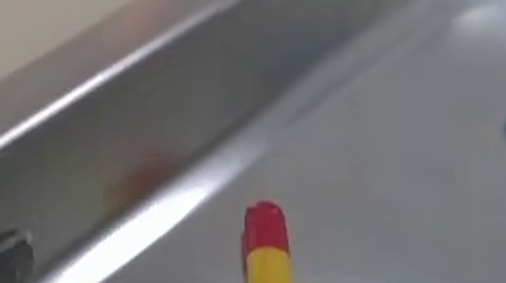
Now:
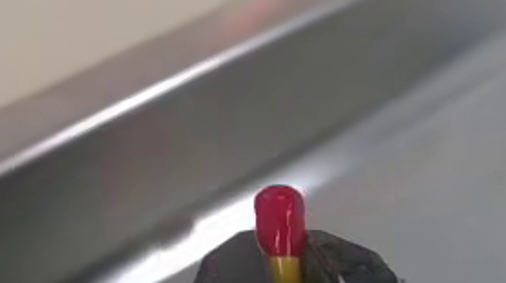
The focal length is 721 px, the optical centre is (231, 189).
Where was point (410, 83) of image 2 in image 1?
[216, 131]
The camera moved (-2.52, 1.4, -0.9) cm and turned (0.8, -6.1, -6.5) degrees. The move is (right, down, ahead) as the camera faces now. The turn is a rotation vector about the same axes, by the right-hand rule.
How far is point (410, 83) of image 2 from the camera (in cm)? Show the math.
Same point in image 1: (216, 131)
Lens distortion: small
Without the rotation = (216, 131) rotated by (-0.8, 6.1, 6.5) degrees = (299, 144)
Shift in x = 299 - 410 = -111 px
Pixels from centre = 299 - 231 = 68 px
Depth = (focal length · move right - pixels from centre · move ahead) / shift = (721 · (-2.52) - 68 · (-0.9)) / (-111) = (-1816.92 - (-61.2)) / (-111) = -1755.72 / (-111) = 15.8 cm
